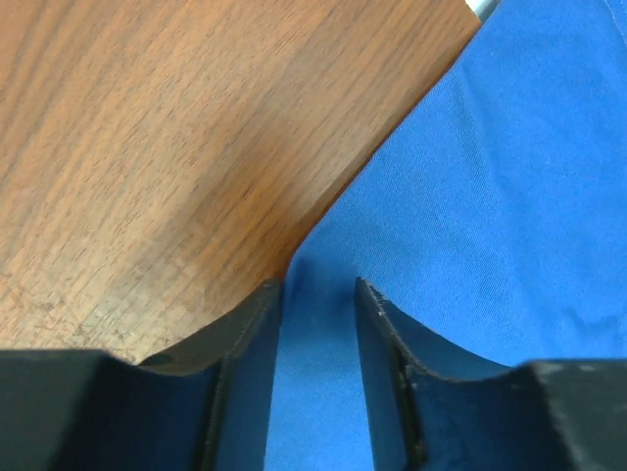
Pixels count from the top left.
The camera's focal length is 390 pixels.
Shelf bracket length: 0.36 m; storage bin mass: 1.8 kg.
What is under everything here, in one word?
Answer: Table
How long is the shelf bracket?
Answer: 0.36 m
Depth estimate for the surface at x=494, y=215, please. Give it in centimetres. Use a full sentence.
Answer: Along the camera's viewing axis, the surface at x=494, y=215 is 16.3 centimetres out.
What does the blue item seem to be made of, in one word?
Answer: Fabric
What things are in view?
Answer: A blue cloth, a brown wood-grain surface and two dark gripper fingers are in view.
